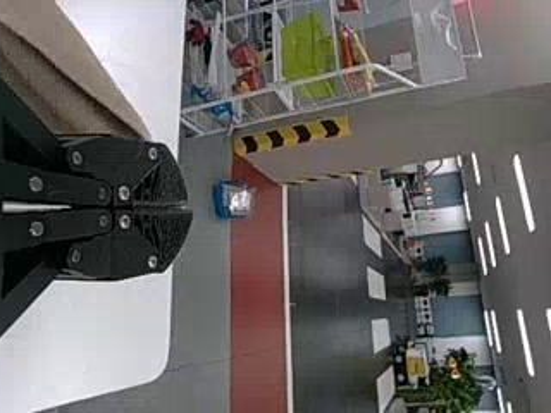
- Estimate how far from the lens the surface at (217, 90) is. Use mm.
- Looks like 2189 millimetres.
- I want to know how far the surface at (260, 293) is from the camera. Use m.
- Roughly 2.67 metres.
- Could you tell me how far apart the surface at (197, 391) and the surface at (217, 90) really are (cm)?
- Close to 161 centimetres.
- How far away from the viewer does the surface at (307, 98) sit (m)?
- About 1.85 metres from the camera.
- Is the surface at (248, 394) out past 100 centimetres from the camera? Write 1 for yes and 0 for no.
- 1
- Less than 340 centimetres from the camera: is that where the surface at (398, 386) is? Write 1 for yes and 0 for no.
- 0
